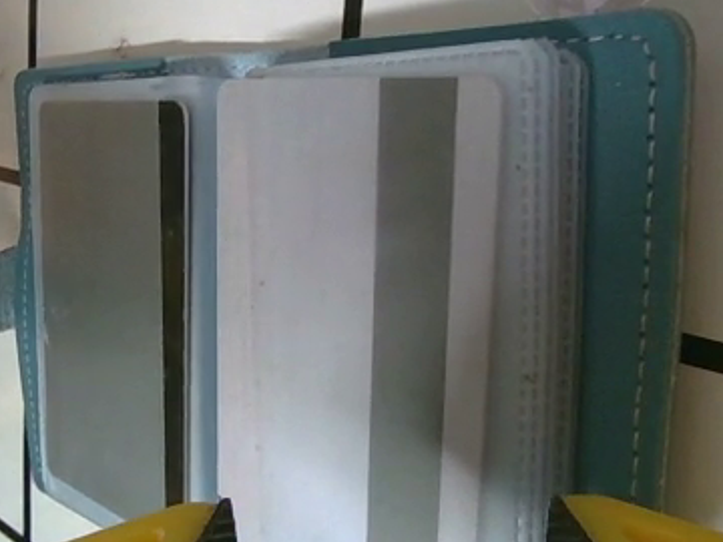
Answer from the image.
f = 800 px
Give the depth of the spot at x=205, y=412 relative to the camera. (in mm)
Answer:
approx. 146mm
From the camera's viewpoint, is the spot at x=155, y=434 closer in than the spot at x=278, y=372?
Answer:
no
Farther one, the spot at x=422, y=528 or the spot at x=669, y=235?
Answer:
the spot at x=422, y=528
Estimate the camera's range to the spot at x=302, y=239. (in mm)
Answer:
approx. 121mm
